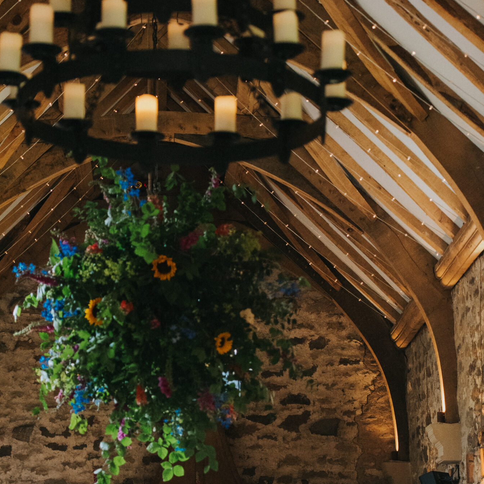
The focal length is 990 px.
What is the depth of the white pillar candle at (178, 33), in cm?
319.9
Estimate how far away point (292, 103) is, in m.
3.289
